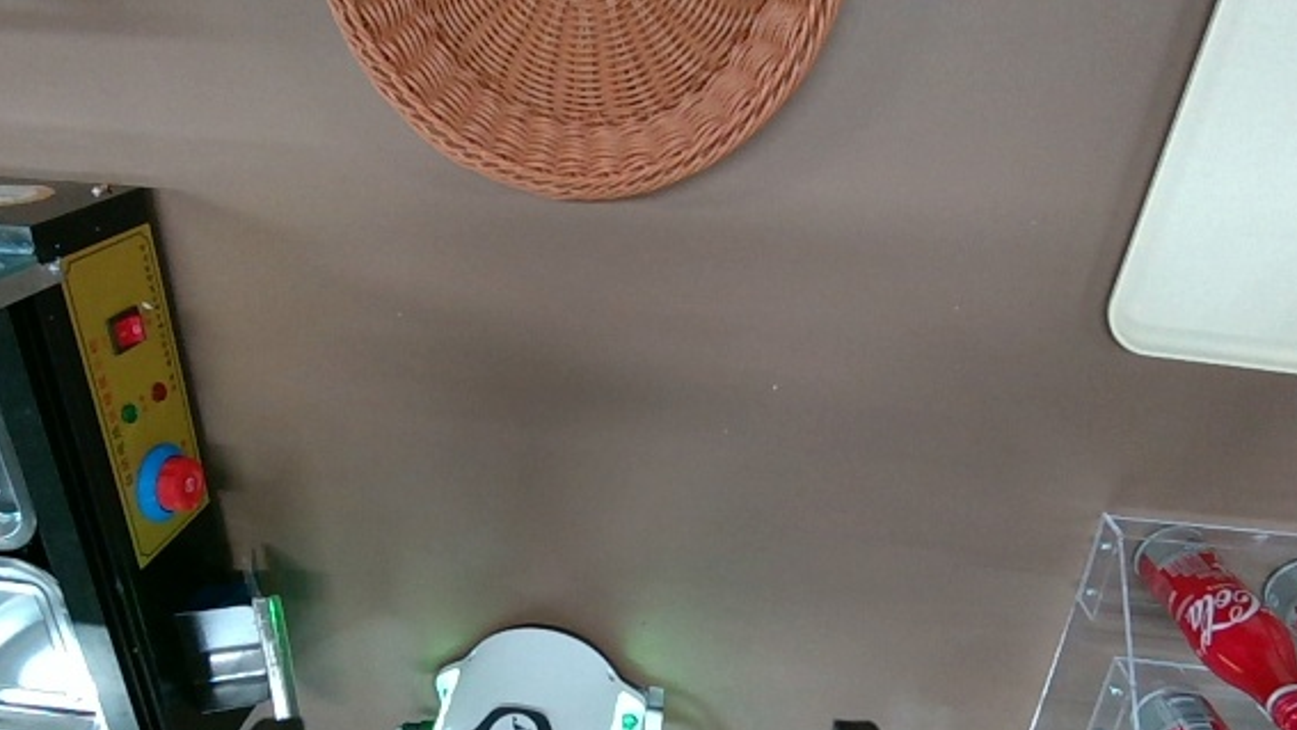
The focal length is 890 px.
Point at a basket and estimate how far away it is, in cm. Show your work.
Pixel: (584, 24)
Edges: (348, 44), (822, 44)
Span in the image = 822 - 348 = 474 px
Physical span ~ 26.8 cm
Depth = focal length * physical span / span in the image = 890 * 26.8 / 474 = 50.3 cm
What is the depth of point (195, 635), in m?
0.715
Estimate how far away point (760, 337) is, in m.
0.623
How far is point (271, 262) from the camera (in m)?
0.638
